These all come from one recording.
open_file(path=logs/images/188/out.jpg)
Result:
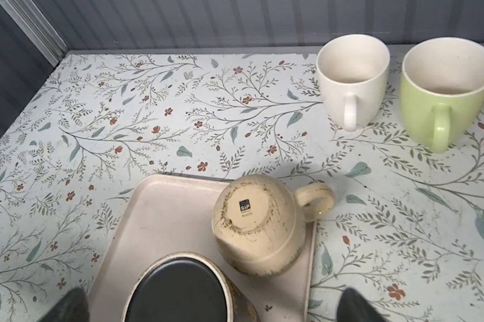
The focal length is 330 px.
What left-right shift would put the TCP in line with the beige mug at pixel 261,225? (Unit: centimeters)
Right 4.2 centimeters.
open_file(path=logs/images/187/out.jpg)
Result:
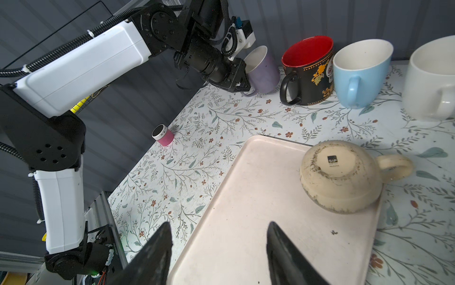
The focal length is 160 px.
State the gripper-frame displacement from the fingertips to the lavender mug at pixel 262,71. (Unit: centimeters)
Right 10.1 centimeters; up 5.1 centimeters; forward 36.7 centimeters.
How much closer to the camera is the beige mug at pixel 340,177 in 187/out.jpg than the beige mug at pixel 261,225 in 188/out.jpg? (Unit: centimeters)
10.5 centimeters.
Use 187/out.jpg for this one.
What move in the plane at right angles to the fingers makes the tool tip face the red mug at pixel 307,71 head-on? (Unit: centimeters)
Right 18.4 centimeters; up 5.7 centimeters.
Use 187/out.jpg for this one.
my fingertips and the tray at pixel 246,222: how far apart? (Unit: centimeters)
Approx. 25.0 centimeters.
